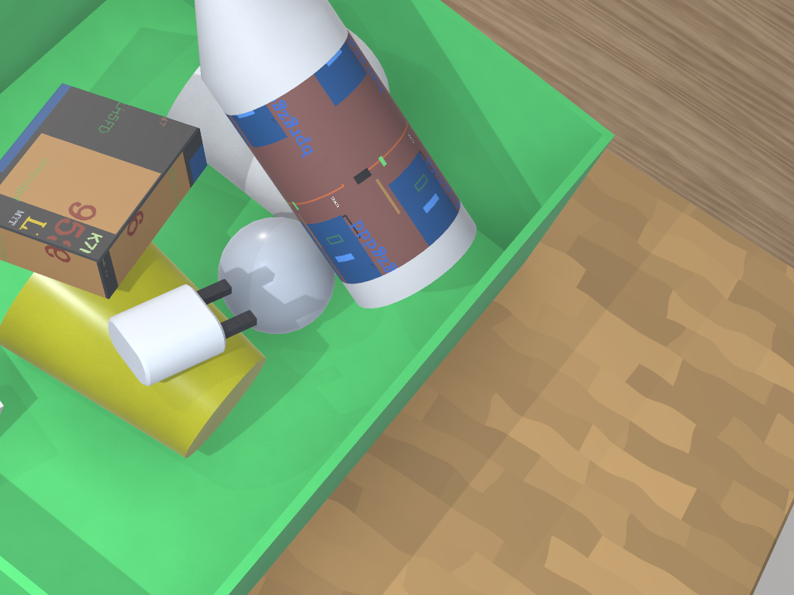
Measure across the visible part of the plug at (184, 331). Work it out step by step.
Actual span ≈ 3.6 cm
Edge pixels: (166, 292), (199, 362)
Span in pixels = sqrt((199 - 166)^2 + (362 - 292)^2) = 77 px
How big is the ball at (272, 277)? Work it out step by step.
Actual span ≈ 5.6 cm
Edge pixels: (239, 229), (306, 325)
Span in pixels = sqrt((306 - 239)^2 + (325 - 229)^2) = 117 px
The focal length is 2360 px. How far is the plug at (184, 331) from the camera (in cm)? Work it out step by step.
Distance = focal length * actual span / span in pixels = 2360 * 3.6 / 77 = 110.3 cm
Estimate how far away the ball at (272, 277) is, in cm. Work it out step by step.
Distance = focal length * actual span / span in pixels = 2360 * 5.6 / 117 = 113.0 cm
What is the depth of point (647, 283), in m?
1.259
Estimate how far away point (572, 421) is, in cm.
119.7
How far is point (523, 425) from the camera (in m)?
1.186
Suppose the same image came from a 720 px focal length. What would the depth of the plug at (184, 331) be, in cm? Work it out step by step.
Distance = focal length * actual span / span in pixels = 720 * 3.6 / 77 = 33.7 cm
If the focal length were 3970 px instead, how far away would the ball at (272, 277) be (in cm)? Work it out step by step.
Distance = focal length * actual span / span in pixels = 3970 * 5.6 / 117 = 190.0 cm
